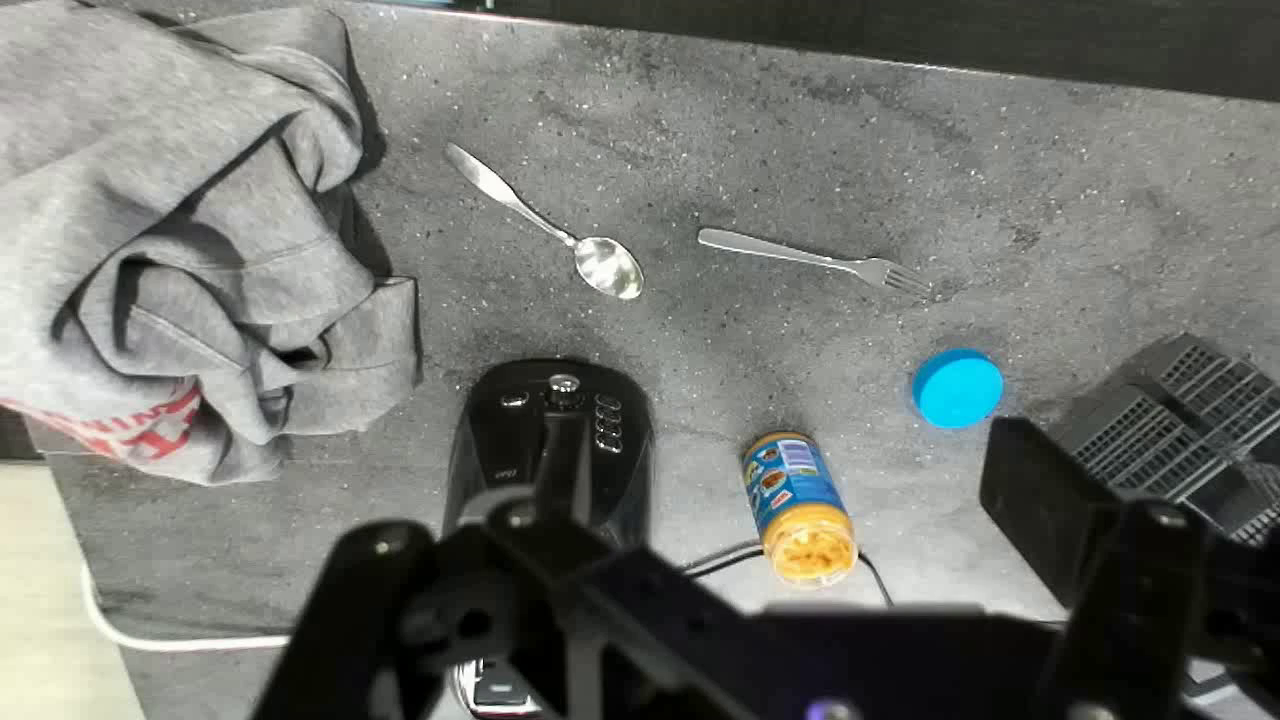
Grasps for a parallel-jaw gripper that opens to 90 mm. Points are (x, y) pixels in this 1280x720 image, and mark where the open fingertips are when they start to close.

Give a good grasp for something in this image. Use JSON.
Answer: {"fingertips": [[905, 409], [996, 349]]}

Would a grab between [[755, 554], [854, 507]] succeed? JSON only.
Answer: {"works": true}

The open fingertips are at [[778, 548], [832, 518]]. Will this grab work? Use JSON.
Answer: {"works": false, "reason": "too_narrow"}

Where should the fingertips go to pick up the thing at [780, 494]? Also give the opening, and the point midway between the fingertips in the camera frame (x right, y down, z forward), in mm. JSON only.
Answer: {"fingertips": [[751, 547], [859, 514]], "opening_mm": 90, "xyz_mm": [127, 135, 588]}

